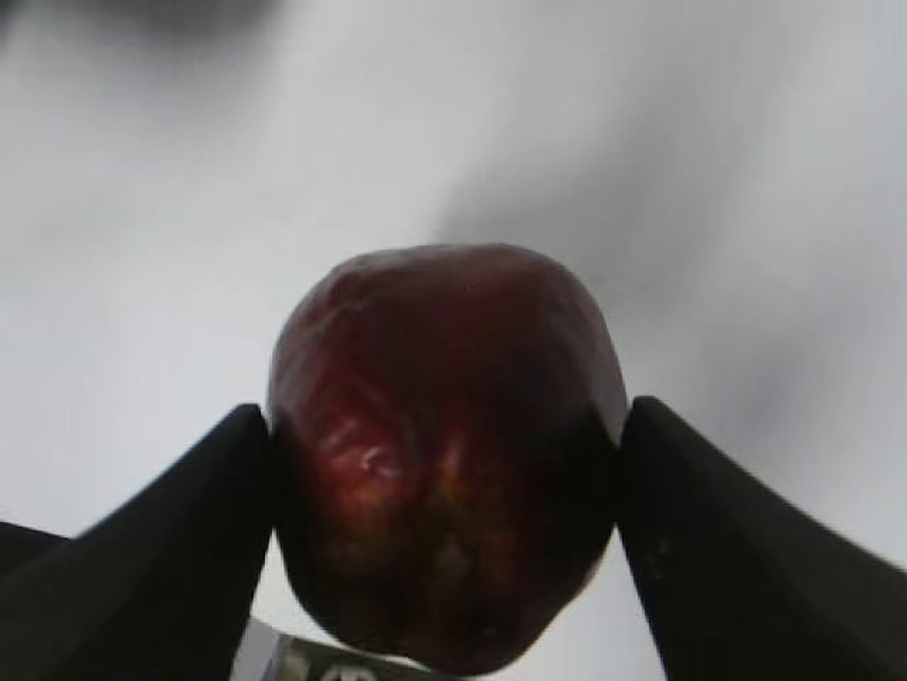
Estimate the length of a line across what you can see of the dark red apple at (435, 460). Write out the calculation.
Real size ≈ 5.1 cm
Edges: (286, 464), (612, 456)
Apparent size = √((612 - 286)² + (464 - 456)²) = 326 px
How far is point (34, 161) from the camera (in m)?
0.25
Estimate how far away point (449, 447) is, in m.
0.09
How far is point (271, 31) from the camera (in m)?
0.22
